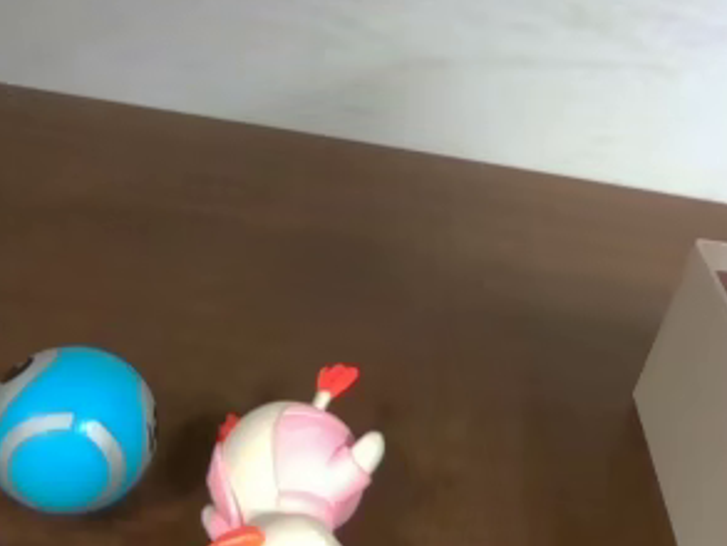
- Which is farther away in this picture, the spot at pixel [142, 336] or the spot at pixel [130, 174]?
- It would be the spot at pixel [130, 174].
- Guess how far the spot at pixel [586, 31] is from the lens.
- About 22.5 in.
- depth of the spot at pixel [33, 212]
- It's 18.8 in away.
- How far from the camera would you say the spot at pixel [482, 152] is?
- 24.7 in or so.
